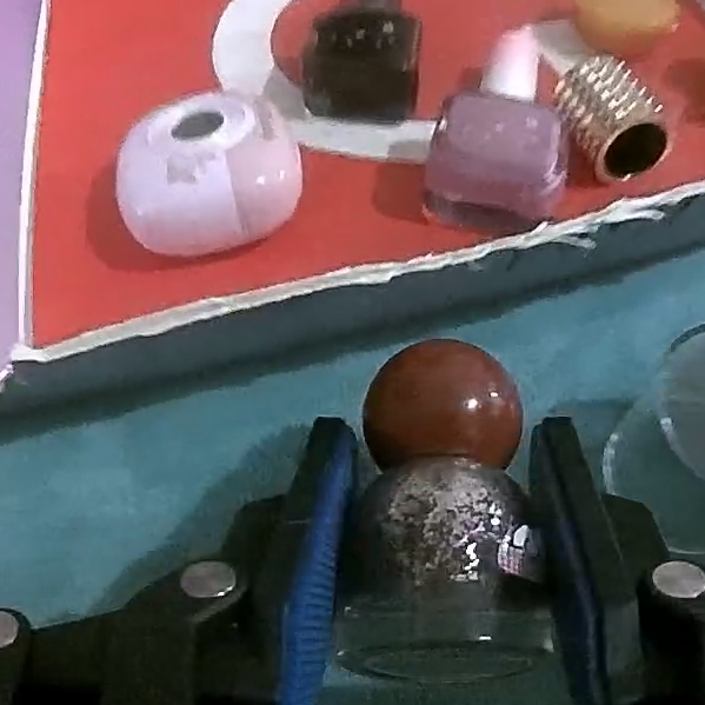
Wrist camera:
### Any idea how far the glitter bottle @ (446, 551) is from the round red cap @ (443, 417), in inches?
0.9 inches

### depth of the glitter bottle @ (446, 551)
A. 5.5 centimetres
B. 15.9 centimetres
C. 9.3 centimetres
C

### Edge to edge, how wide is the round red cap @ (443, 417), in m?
0.025 metres

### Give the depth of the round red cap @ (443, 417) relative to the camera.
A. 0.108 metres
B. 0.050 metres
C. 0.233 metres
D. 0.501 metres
A

